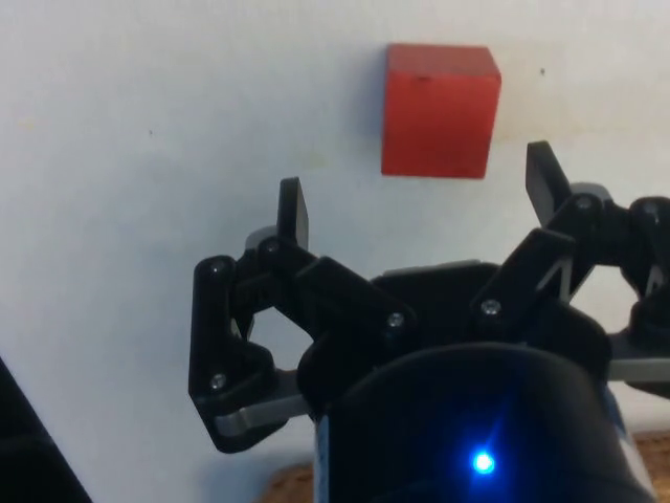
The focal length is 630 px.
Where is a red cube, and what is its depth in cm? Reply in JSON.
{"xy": [443, 88], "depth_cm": 27.4}
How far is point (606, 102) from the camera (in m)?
0.33
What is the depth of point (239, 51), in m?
0.32
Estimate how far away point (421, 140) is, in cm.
28.7
